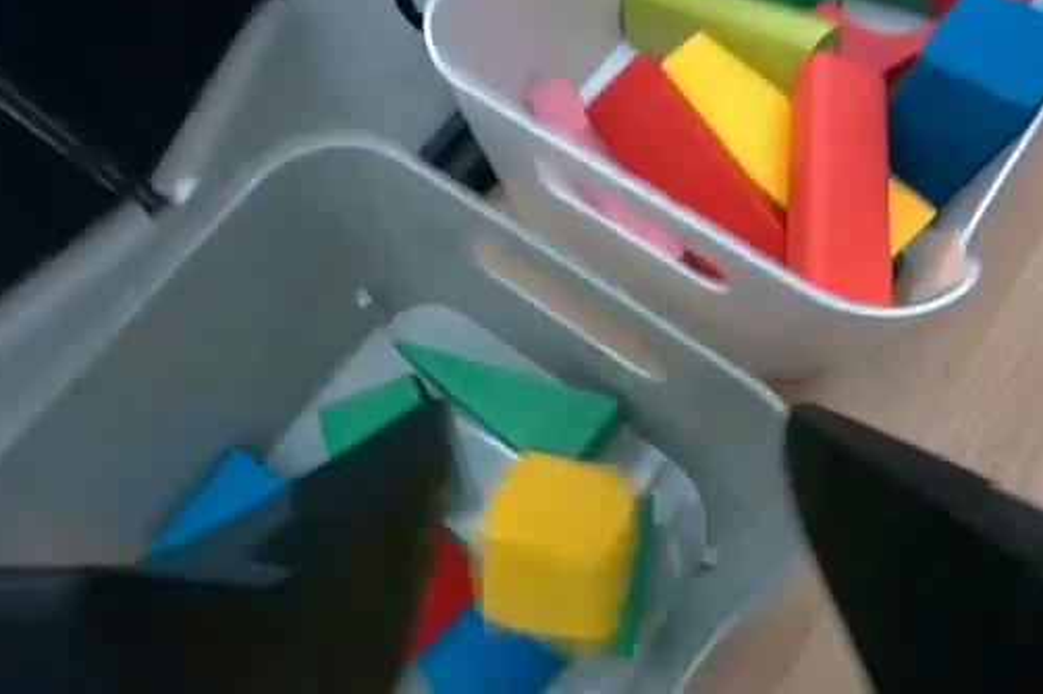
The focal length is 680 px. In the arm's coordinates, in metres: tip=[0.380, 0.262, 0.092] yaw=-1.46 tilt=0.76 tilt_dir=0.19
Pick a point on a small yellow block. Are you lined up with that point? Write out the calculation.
Small yellow block: pixel (557, 520)
Going straight down, the gripper lands at: (618, 483)
Error right in the picture ≈ -0.013 m
Error up in the picture ≈ -0.008 m
Picture right, in the arm's axes = (cos(yaw), sin(yaw)) = (cos(-1.46), sin(-1.46)) = (0.111, -0.994)
Picture up, in the arm's axes = (-sin(yaw), cos(yaw)) = (0.994, 0.111)
Move = error right × picture right + error up × picture up = -0.013 × (0.111, -0.994) + (-0.008) × (0.994, 0.111) = (-0.009, 0.012) m
New position = tip + move = (0.380, 0.262) + (-0.009, 0.012) = (0.371, 0.274) m
Length of the move = √((-0.009)² + 0.012²) = 0.015 m
Lined up (within 0.02 m)? 0.015 < 0.02, so yes
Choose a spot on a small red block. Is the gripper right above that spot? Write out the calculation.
Small red block: pixel (838, 254)
Going straight down, the gripper lands at: (618, 483)
Error right in the picture ≈ 0.054 m
Error up in the picture ≈ 0.053 m
Picture right, in the arm's axes = (cos(yaw), sin(yaw)) = (cos(-1.46), sin(-1.46)) = (0.111, -0.994)
Picture up, in the arm's axes = (-sin(yaw), cos(yaw)) = (0.994, 0.111)
Move = error right × picture right + error up × picture up = 0.054 × (0.111, -0.994) + 0.053 × (0.994, 0.111) = (0.059, -0.048) m
New position = tip + move = (0.380, 0.262) + (0.059, -0.048) = (0.439, 0.214) m
Length of the move = √(0.059² + (-0.048)²) = 0.076 m
Lined up (within 0.02 m)? 0.076 ≥ 0.02, so no
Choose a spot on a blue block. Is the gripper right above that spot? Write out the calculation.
Blue block: pixel (973, 90)
Going straight down, the gripper lands at: (618, 483)
Error right in the picture ≈ 0.092 m
Error up in the picture ≈ 0.093 m
Picture right, in the arm's axes = (cos(yaw), sin(yaw)) = (cos(-1.46), sin(-1.46)) = (0.111, -0.994)
Picture up, in the arm's axes = (-sin(yaw), cos(yaw)) = (0.994, 0.111)
Move = error right × picture right + error up × picture up = 0.092 × (0.111, -0.994) + 0.093 × (0.994, 0.111) = (0.103, -0.081) m
New position = tip + move = (0.380, 0.262) + (0.103, -0.081) = (0.483, 0.181) m
Length of the move = √(0.103² + (-0.081)²) = 0.131 m
Lined up (within 0.02 m)? 0.131 ≥ 0.02, so no
